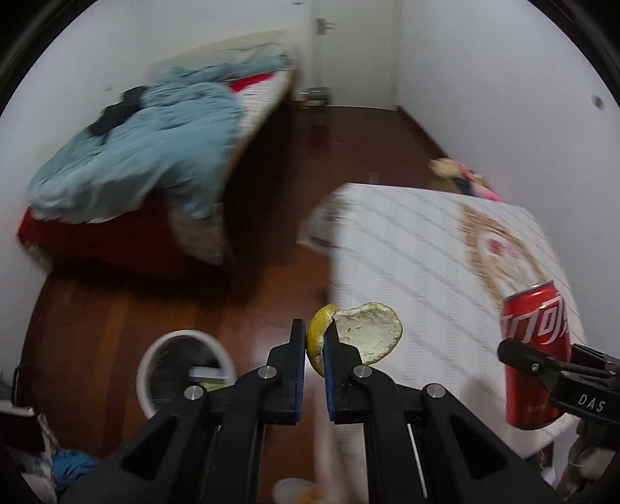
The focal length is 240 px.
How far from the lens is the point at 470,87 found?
848mm

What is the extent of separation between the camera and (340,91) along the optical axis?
2.00 meters

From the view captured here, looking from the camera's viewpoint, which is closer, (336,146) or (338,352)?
(338,352)

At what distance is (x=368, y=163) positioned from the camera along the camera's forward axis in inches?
53.28

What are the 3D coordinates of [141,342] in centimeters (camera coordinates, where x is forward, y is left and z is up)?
(70.6, 66.1, -30.5)

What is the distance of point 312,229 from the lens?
23.77 inches

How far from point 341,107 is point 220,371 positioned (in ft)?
8.35

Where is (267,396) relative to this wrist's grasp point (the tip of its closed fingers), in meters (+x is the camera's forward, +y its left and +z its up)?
(-0.060, 0.015, -0.011)

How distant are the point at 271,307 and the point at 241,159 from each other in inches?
42.88

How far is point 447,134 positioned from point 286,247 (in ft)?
4.42

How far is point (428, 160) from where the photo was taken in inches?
55.76

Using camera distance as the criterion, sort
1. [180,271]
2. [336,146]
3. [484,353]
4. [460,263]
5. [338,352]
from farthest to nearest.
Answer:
[336,146] → [180,271] → [460,263] → [484,353] → [338,352]

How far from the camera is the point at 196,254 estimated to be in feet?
2.22

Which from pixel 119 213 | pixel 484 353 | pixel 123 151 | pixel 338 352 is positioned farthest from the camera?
pixel 119 213

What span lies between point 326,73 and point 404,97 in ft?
2.70

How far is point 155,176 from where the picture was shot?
0.46m

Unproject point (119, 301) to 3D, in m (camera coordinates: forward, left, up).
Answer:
(0.807, 0.877, -0.173)

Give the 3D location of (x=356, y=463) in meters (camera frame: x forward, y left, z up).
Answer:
(0.199, -0.051, -0.231)

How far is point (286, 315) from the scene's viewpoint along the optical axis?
78.2 centimetres

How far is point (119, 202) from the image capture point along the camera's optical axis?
501 millimetres

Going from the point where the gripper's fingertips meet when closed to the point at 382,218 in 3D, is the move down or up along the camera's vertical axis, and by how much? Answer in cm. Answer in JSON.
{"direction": "up", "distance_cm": 11.9}

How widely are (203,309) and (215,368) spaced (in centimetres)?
29.8

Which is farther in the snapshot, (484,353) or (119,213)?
(119,213)

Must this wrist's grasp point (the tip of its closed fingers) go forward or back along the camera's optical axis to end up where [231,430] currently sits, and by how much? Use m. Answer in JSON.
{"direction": "back", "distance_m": 0.080}

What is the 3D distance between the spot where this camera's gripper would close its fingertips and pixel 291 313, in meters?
0.67

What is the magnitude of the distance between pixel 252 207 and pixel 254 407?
3.724 ft

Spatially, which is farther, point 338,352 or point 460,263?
point 460,263
